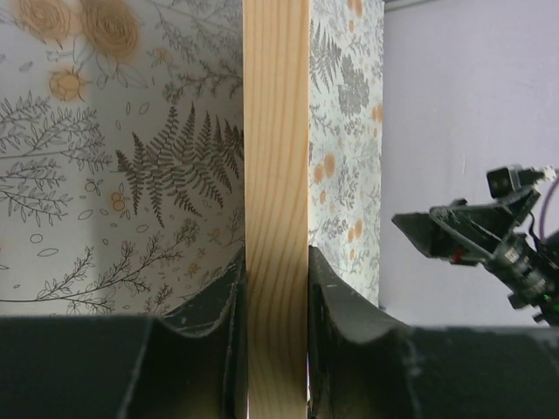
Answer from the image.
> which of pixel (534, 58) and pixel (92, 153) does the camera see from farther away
Pixel (534, 58).
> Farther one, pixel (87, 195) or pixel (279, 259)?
Pixel (87, 195).
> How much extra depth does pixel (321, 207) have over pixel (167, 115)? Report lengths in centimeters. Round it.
Roughly 25 centimeters.
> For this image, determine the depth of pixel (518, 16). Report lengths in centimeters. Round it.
Roughly 65 centimeters.
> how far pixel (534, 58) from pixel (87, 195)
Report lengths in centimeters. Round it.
Roughly 79 centimeters.
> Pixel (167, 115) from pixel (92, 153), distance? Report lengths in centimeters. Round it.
Roughly 7 centimeters.
